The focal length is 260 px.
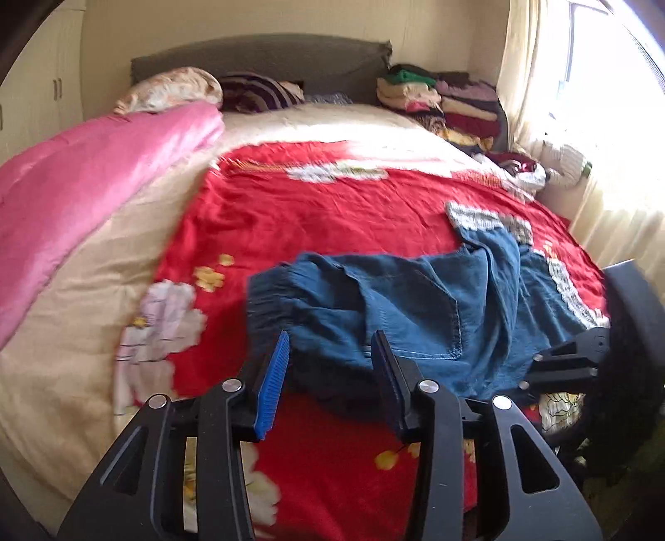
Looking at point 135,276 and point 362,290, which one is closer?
point 362,290

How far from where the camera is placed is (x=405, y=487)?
0.133 metres

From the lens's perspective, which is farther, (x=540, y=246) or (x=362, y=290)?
(x=540, y=246)

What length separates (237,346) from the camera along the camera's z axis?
193 mm

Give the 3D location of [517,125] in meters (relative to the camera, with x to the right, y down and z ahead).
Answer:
(1.375, -1.088, 1.237)

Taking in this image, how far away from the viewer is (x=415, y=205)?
413mm

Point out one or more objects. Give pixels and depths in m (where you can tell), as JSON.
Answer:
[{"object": "blue denim pants", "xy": [399, 308], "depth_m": 0.221}, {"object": "grey headboard", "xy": [258, 54]}]

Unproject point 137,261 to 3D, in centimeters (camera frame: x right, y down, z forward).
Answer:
(-26.3, -1.8, 27.8)

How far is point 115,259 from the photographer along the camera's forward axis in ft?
0.909

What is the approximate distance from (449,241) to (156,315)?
385mm

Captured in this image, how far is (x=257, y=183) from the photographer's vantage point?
410 millimetres

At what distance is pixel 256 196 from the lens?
37.4cm

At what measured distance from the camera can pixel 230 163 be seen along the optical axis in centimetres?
50.3

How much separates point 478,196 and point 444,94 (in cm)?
150.4

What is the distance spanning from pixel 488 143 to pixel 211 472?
220.6cm

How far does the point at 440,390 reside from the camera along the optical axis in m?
0.069

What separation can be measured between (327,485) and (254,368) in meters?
0.122

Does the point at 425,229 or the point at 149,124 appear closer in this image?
the point at 425,229
